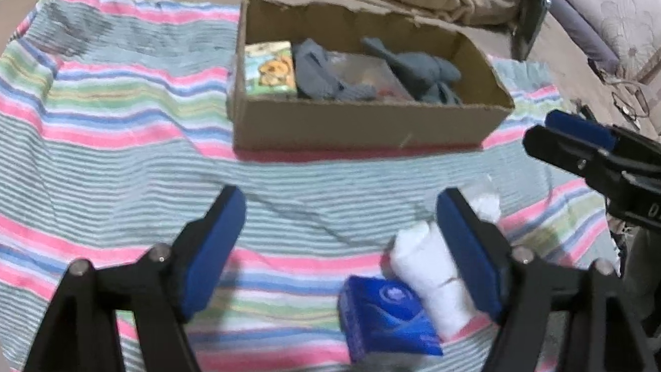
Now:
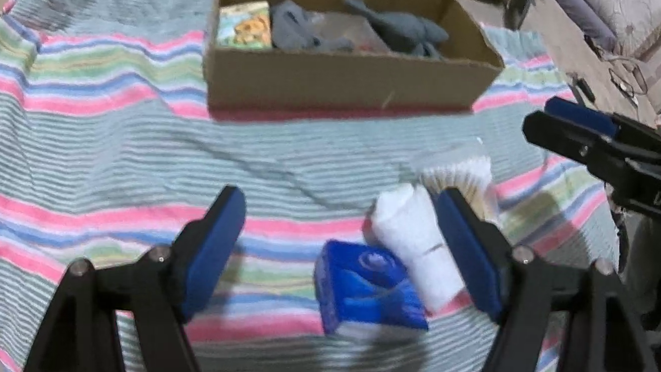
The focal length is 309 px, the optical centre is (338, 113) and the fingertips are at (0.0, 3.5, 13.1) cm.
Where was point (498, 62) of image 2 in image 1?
[508, 104]
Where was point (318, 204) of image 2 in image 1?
[340, 242]
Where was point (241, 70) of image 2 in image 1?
[271, 119]
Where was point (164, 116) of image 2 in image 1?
[191, 157]
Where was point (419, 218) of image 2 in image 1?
[434, 254]
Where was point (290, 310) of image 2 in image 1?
[318, 341]
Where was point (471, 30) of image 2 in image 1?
[483, 69]
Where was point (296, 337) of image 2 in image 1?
[324, 366]
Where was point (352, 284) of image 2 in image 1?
[376, 317]
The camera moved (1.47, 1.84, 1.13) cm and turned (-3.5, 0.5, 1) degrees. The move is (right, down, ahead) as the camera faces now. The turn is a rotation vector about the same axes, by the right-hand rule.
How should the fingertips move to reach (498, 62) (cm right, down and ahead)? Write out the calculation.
In image 1: (508, 104)
Lens distortion: too large to triangulate
Depth by eye ~ 26.5 cm
Right of the camera ~ 15.3 cm
Down from the camera ~ -4.9 cm
Offset = (right, down, depth) - fingertips = (15.3, -4.9, 26.5) - (0.0, 3.5, 13.1) = (15.3, -8.4, 13.4) cm
Between the fingers? no
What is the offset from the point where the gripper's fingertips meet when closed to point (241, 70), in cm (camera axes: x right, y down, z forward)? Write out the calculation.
In image 1: (271, 119)
Lens distortion: small
Corrected for the turn = (271, 119) rotated by (3.5, -0.5, -1) degrees = (268, 101)
Disparity in y = 101 - 70 = 31 px
Pixels from centre = 101 - 113 = -12 px
Depth = (focal length * move down - pixels from centre * move ahead) / disparity = (309 * 1.84 - (-12) * 1.13) / 31 = (568.56 - (-13.56)) / 31 = 582.12 / 31 = 18.8 cm
Right of the camera ~ -6.1 cm
Down from the camera ~ -2.7 cm
Offset = (right, down, depth) - fingertips = (-6.1, -2.7, 18.8) - (0.0, 3.5, 13.1) = (-6.1, -6.2, 5.7) cm
Between the fingers? no
